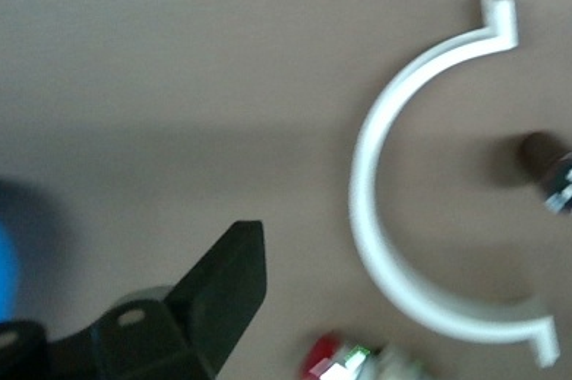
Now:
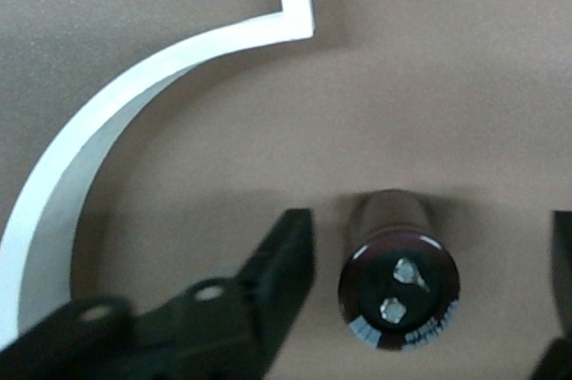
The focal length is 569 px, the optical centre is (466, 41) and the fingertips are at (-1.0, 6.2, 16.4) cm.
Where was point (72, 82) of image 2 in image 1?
[374, 75]
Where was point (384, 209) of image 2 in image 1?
[549, 141]
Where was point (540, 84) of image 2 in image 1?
out of view
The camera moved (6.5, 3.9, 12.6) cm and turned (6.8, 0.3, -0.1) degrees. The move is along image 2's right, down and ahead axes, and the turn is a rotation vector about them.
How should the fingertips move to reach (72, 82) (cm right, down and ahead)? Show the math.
Same point in image 1: (374, 75)
Lens distortion: small
Without the rotation = (374, 75) rotated by (-6.8, -0.3, 0.1) degrees = (369, 143)
Disparity in x = 369 − 72 = 297 px
Pixels from centre = 369 − 466 = -97 px
Depth = (focal length × move right − pixels from centre × move ahead) ÷ disparity = (569 × 6.5 − (-97) × 12.6) ÷ 297 = (3698.5 − (-1222.2)) ÷ 297 = 4920.7 ÷ 297 = 16.6 cm
Right of the camera ≈ -11.7 cm
Down from the camera ≈ 1.2 cm
Offset = (right, down, depth) − fingertips = (-11.7, 1.2, 16.6) − (-1.0, 6.2, 16.4) = (-10.7, -5.0, 0.2) cm
Would closing now pinch that exact spot? no
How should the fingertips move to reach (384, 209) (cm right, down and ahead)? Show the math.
Same point in image 1: (549, 141)
Lens distortion: small
Without the rotation = (549, 141) rotated by (-6.8, -0.3, 0.1) degrees = (548, 212)
Disparity in x = 548 − 384 = 164 px
Pixels from centre = 548 − 466 = 82 px
Depth = (focal length × move right − pixels from centre × move ahead) ÷ disparity = (569 × 6.5 − 82 × 12.6) ÷ 164 = (3698.5 − 1033.2) ÷ 164 = 2665.3 ÷ 164 = 16.3 cm
Right of the camera = (x − centre x) × depth ÷ focal length = (384 − 466) × 16.3 ÷ 569 = -2.3 cm
Down from the camera = (y − centre y) × depth ÷ focal length = (209 − 41) × 16.3 ÷ 569 = 4.8 cm
Offset = (right, down, depth) − fingertips = (-2.3, 4.8, 16.3) − (-1.0, 6.2, 16.4) = (-1.3, -1.4, -0.1) cm
Would closing now pinch that exact spot? maybe
